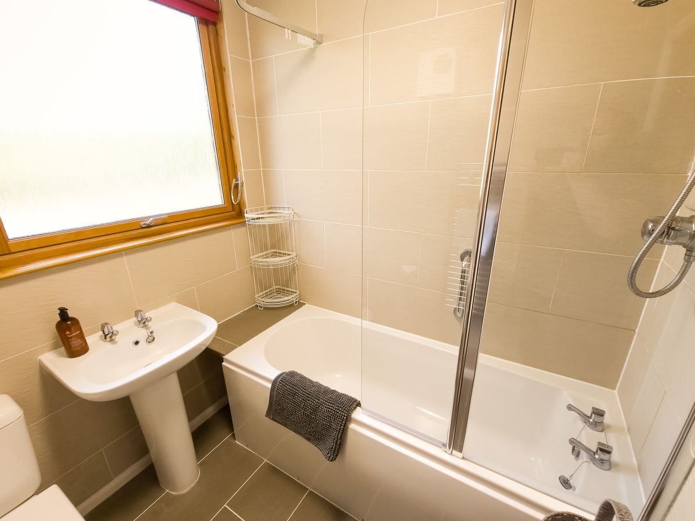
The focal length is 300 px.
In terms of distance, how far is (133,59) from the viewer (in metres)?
1.27

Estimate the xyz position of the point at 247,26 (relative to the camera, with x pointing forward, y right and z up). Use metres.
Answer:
(1.59, -0.53, 1.25)

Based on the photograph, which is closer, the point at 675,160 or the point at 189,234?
the point at 675,160

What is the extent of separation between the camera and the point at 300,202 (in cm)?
176

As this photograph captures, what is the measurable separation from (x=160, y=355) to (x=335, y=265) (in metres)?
0.96

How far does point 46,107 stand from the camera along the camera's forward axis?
1.05 metres

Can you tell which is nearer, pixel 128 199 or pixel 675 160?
pixel 675 160

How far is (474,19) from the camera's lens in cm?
110

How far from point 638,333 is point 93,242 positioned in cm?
215

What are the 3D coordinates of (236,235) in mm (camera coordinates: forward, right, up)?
(1726, -641, 146)

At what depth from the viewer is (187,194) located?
1558mm

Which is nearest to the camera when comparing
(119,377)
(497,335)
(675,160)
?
(675,160)

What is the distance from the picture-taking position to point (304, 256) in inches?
73.6

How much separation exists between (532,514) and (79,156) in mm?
1936

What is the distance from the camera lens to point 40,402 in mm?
1091

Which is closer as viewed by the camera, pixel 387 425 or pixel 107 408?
pixel 387 425

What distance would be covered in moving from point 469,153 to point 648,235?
2.07ft

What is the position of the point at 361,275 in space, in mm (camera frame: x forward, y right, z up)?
(1693, 78, -83)

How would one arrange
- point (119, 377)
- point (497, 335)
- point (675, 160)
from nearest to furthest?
point (675, 160), point (119, 377), point (497, 335)

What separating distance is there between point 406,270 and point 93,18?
5.38 ft

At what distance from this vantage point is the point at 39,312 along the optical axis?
3.42ft

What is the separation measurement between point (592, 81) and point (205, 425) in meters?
2.34

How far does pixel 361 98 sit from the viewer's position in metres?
1.41
